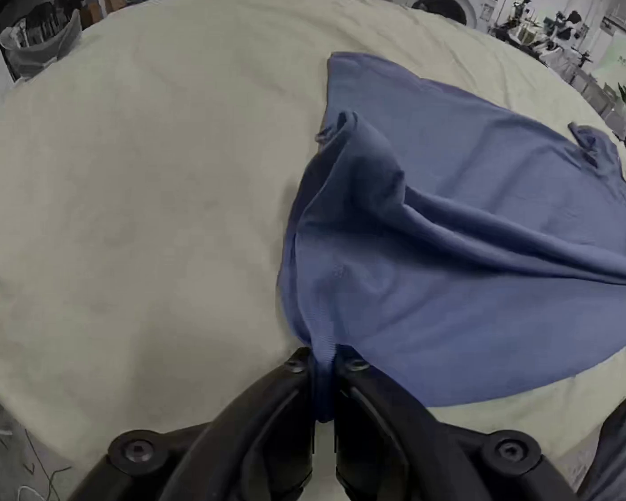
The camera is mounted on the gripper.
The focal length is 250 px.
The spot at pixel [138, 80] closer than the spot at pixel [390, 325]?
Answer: no
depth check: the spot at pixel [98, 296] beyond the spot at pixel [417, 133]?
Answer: no
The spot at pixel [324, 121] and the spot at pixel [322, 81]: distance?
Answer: 2.4 in
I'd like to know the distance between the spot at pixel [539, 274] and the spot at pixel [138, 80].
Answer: 16.8 in
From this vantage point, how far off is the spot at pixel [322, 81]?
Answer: 7.7 in
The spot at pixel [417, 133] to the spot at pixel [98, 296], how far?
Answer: 10.4 in
